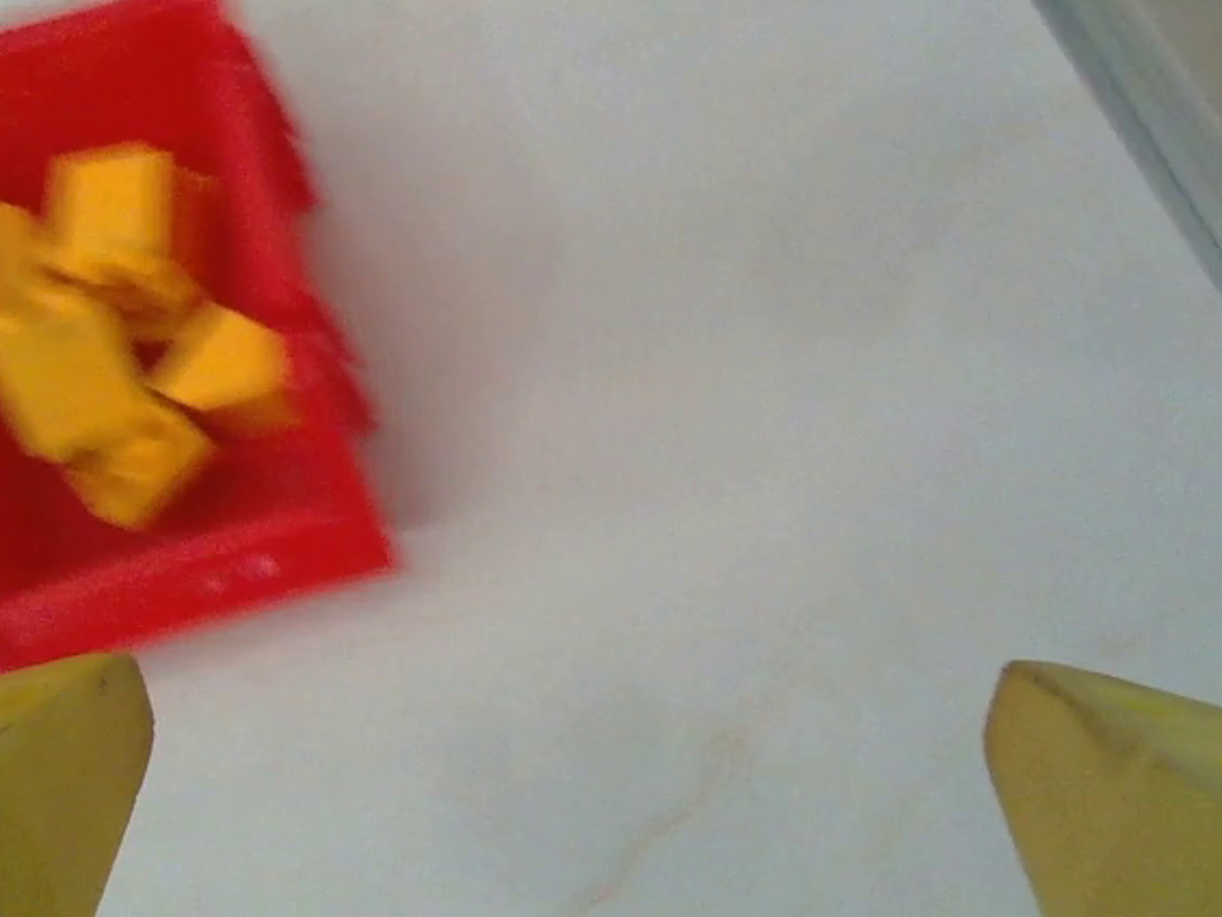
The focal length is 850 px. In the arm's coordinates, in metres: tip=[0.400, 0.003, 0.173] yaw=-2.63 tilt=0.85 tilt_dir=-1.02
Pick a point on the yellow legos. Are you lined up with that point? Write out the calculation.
Yellow legos: at (98, 342)
Where the gripper would land if it went straight down: (589, 723)
Error right in the image ≈ -0.137 m
Error up in the image ≈ 0.097 m
Image right, in the arm's axes = (cos(yaw), sin(yaw)) = (cos(-2.63), sin(-2.63)) = (-0.872, -0.490)
Image up, in the arm's axes = (-sin(yaw), cos(yaw)) = (0.490, -0.872)
Move = error right * image right + error up * image up = -0.137 * (-0.872, -0.490) + 0.097 * (0.490, -0.872) = (0.167, -0.017) m
Goal = tip + move = (0.400, 0.003) + (0.167, -0.017) = (0.567, -0.014) m
Length of the move = sqrt(0.167^2 + (-0.017)^2) = 0.168 m
Lined up (within 0.02 m)? 0.168 >= 0.02, so no
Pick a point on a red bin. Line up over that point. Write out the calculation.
Red bin: at (197, 572)
Where the gripper would land if it went straight down: (589, 723)
Error right in the image ≈ -0.101 m
Error up in the image ≈ 0.035 m
Image right, in the arm's axes = (cos(yaw), sin(yaw)) = (cos(-2.63), sin(-2.63)) = (-0.872, -0.490)
Image up, in the arm's axes = (-sin(yaw), cos(yaw)) = (0.490, -0.872)
Move = error right * image right + error up * image up = -0.101 * (-0.872, -0.490) + 0.035 * (0.490, -0.872) = (0.105, 0.019) m
Goal = tip + move = (0.400, 0.003) + (0.105, 0.019) = (0.505, 0.022) m
Length of the move = sqrt(0.105^2 + 0.019^2) = 0.107 m
Lined up already (within 0.02 m)? 0.107 >= 0.02, so no
